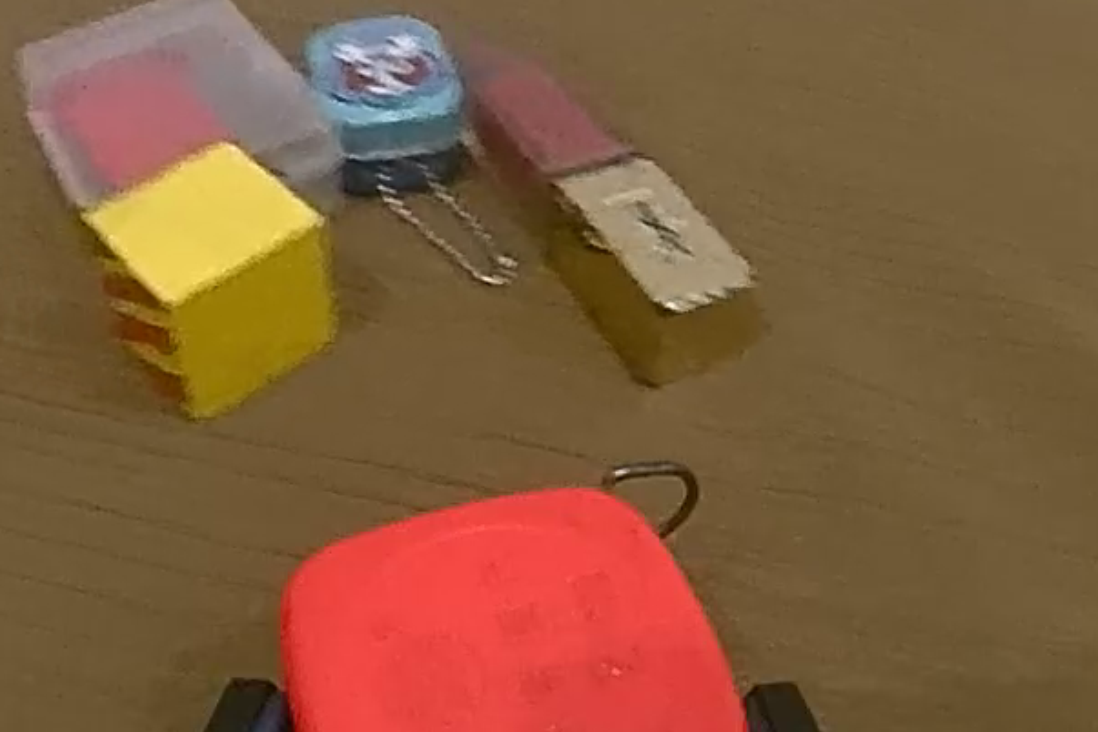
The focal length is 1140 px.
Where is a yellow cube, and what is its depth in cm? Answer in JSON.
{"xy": [210, 254], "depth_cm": 18.5}
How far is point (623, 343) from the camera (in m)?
0.21
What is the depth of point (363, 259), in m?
0.23
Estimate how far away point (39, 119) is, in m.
0.22
